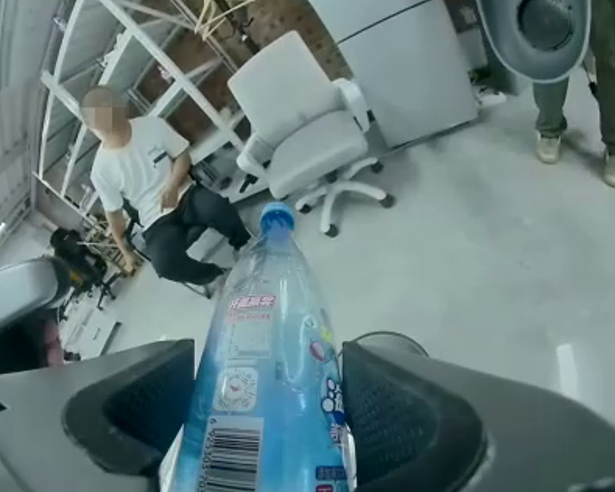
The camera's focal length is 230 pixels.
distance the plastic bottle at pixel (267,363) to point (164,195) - 1027 millimeters
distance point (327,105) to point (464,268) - 931 millimeters
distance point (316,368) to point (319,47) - 1832 millimeters
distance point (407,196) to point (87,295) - 3900 millimeters
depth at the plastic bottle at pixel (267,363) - 85 millimeters
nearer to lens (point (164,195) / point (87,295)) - Point (164,195)
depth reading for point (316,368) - 89 millimeters
